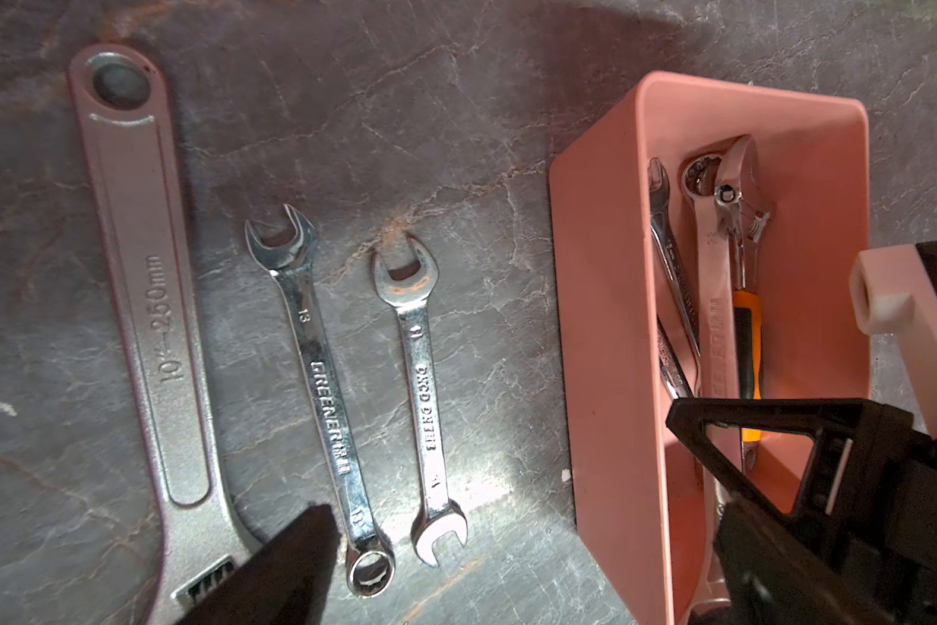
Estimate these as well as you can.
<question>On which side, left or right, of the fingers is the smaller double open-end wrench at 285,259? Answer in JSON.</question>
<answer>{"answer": "left"}</answer>
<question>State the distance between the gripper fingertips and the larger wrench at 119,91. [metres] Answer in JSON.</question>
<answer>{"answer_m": 0.198}</answer>
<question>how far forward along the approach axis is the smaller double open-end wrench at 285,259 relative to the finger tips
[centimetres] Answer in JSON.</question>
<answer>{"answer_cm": 9.4}</answer>
